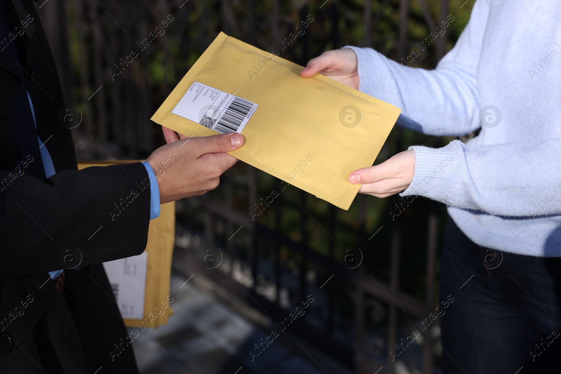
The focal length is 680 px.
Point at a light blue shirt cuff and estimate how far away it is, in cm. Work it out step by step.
Location: (153, 191)
Edge pixels: (147, 161), (156, 217)
Size in the image = sqrt((156 - 147)**2 + (217 - 161)**2) = 57 px
True size ~ 6.5 cm
Depth = focal length * true size / size in the image = 680 * 6.5 / 57 = 77.5 cm
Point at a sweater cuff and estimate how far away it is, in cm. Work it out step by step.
Location: (435, 171)
Edge pixels: (418, 195), (457, 140)
Size in the image = sqrt((457 - 418)**2 + (195 - 140)**2) = 67 px
True size ~ 7.9 cm
Depth = focal length * true size / size in the image = 680 * 7.9 / 67 = 80.2 cm
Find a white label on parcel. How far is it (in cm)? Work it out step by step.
Location: (215, 109)
Edge pixels: (179, 101), (250, 116)
Size in the image = sqrt((250 - 179)**2 + (116 - 101)**2) = 73 px
True size ~ 8.8 cm
Depth = focal length * true size / size in the image = 680 * 8.8 / 73 = 82.0 cm
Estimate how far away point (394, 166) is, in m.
0.800
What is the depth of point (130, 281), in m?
1.038
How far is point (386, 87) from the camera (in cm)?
92.7
